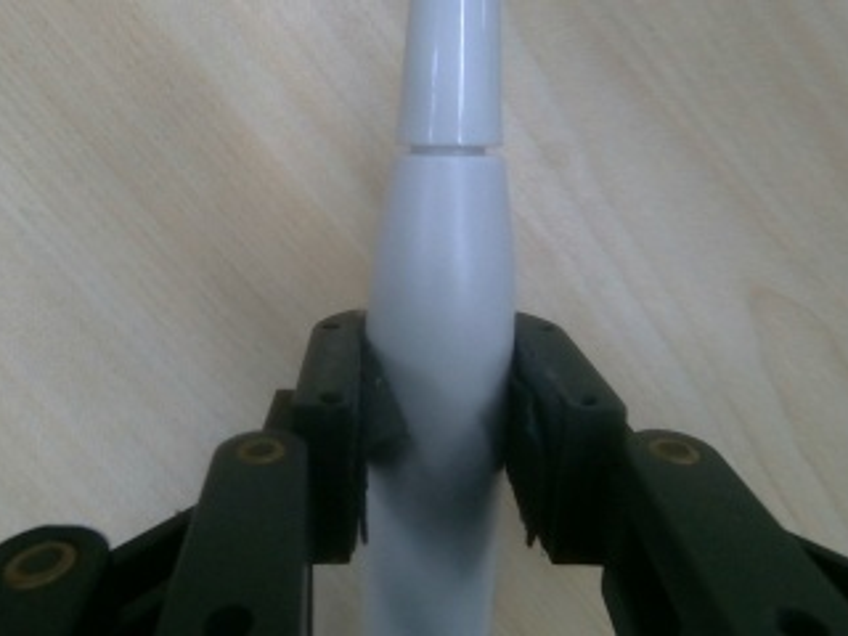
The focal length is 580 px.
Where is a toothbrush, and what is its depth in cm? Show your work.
Location: (443, 282)
Endpoints: (369, 317), (512, 318)
Size in the image = √((512 − 369)² + (318 − 317)²) = 143 px
Real size ≈ 2.0 cm
Distance = focal length × real size / size in the image = 580 × 2.0 / 143 = 8.1 cm
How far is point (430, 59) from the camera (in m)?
0.076
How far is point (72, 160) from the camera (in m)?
0.124
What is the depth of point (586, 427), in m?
0.069
